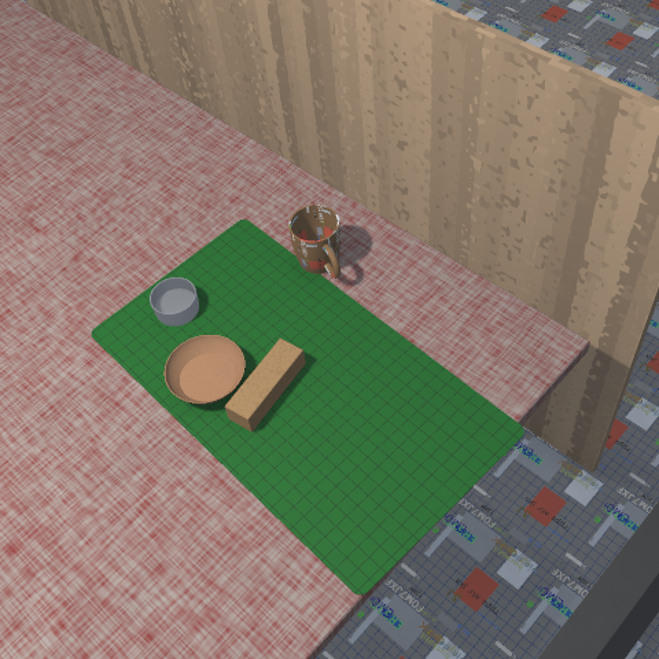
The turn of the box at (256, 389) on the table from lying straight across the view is 56 degrees.
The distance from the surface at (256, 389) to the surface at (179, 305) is 208 mm.
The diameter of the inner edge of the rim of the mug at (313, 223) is 68 mm.
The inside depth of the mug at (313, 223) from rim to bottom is 75 mm.
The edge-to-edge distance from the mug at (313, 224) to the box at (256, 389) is 126 mm.
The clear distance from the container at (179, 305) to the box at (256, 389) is 145 mm.
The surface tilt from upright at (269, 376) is 89 degrees.
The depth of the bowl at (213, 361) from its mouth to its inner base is 22 mm.
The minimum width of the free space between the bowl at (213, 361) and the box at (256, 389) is 7 mm.
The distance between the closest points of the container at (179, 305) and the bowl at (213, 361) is 49 mm.
